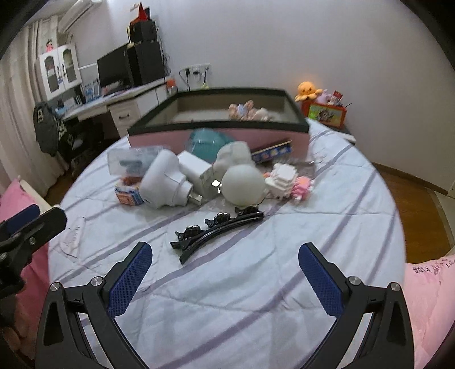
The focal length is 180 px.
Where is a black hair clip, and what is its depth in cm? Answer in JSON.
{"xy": [193, 237], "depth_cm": 15.4}
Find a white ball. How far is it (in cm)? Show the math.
Pixel: (242, 183)
Opposite edges: (221, 185), (265, 185)
Size in pixels = 265 - 221 = 44 px
Physical size ≈ 4.4 cm
Distance from the camera = focal length * physical size / size in pixels = 180 * 4.4 / 44 = 18.0 cm
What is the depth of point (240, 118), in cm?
29.5
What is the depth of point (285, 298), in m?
0.11
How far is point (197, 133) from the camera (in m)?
0.22
